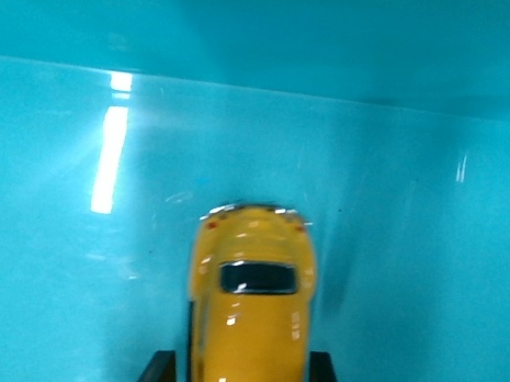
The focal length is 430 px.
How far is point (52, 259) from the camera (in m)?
0.163
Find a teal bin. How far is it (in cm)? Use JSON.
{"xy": [415, 96], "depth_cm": 15.2}
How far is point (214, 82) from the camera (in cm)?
16.1
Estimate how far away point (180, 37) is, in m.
0.116
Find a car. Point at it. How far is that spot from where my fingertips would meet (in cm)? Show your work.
Where the fingertips would meet: at (242, 374), depth: about 16.4 cm
Car: at (251, 268), depth: about 14.0 cm
Forward = object depth - fingertip depth = 14.0 - 16.4 = -2.4 cm
Right of the fingertips: about 0.5 cm
Down from the fingertips: about -4.4 cm
Distance = sqrt(forward^2 + right^2 + down^2) = sqrt((-2.4)^2 + 0.5^2 + (-4.4)^2) = 5.0 cm
